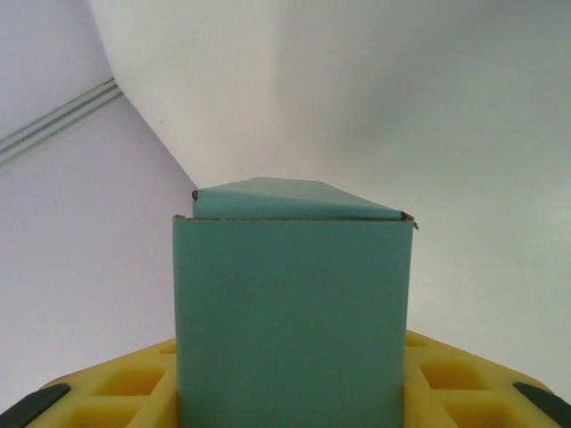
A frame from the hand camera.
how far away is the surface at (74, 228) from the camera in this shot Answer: I'd say 683 mm.
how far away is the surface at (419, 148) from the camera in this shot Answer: I'd say 155 mm.
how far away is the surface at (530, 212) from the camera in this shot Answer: I'd say 131 mm.
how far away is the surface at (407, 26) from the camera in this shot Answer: I'd say 121 mm.
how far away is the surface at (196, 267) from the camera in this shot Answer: I'd say 61 mm.
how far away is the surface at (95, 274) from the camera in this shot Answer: I'd say 682 mm.
